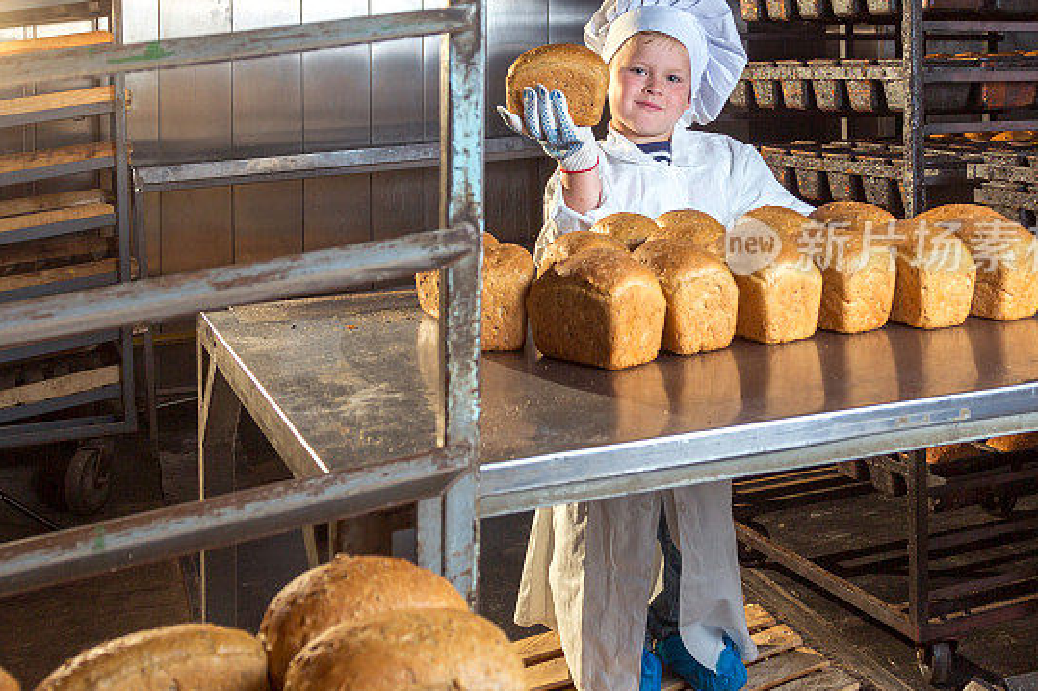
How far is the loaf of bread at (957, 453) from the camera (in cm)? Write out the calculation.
Edges: (925, 458), (981, 449)
Real size ≈ 16.1 cm
Apparent size = √((981 - 925)² + (458 - 449)²) = 57 px
Focal length ≈ 1130 px
Distance from the camera = focal length × real size / apparent size = 1130 × 16.1 / 57 = 319.2 cm
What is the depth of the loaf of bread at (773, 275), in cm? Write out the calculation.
Edges: (773, 206), (773, 345)
Real size ≈ 22.6 cm
Apparent size = 345 - 206 = 139 px
Distance from the camera = focal length × real size / apparent size = 1130 × 22.6 / 139 = 183.7 cm
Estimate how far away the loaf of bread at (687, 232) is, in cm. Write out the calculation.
Edges: (656, 219), (725, 242)
Real size ≈ 13.3 cm
Apparent size = √((725 - 656)² + (242 - 219)²) = 73 px
Distance from the camera = focal length × real size / apparent size = 1130 × 13.3 / 73 = 205.9 cm
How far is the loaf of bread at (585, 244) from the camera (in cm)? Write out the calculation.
Edges: (537, 272), (626, 246)
Real size ≈ 15.5 cm
Apparent size = √((626 - 537)² + (272 - 246)²) = 93 px
Distance from the camera = focal length × real size / apparent size = 1130 × 15.5 / 93 = 188.3 cm
